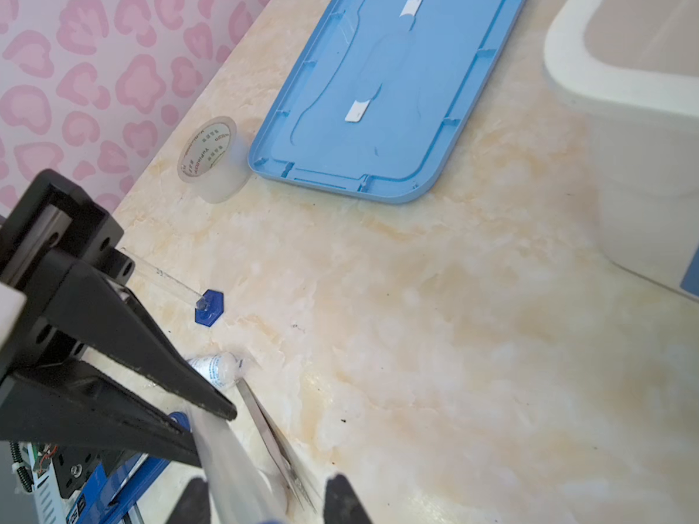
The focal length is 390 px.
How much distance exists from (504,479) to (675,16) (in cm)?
24.8

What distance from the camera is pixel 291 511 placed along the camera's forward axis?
1.002ft

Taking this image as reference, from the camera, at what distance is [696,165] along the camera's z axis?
0.182 meters

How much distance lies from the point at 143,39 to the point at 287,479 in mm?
665

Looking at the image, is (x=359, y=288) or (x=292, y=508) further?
(x=359, y=288)

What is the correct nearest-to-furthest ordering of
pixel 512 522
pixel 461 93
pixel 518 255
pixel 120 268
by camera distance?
pixel 120 268 → pixel 512 522 → pixel 518 255 → pixel 461 93

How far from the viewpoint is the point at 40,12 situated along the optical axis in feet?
1.630

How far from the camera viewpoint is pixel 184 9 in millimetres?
640

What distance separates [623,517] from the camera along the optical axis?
249mm

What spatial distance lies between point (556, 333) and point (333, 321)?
0.164 metres

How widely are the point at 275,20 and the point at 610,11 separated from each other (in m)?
0.564

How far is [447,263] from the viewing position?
348 mm

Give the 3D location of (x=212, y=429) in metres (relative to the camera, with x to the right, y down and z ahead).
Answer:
(-0.052, 0.059, 0.139)

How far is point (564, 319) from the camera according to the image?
0.302 metres

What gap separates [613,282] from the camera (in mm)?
302

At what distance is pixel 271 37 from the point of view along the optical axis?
0.614 metres

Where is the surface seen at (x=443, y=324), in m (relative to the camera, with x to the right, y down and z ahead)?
(0.068, 0.046, 0.328)

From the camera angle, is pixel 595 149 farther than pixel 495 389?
No

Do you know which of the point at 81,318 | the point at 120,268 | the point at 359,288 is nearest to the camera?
the point at 81,318

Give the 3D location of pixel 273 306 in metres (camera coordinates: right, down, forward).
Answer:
(-0.079, 0.043, 0.395)

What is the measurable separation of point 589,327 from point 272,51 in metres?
0.527

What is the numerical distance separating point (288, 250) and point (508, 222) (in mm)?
201

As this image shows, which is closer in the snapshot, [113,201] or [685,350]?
[685,350]
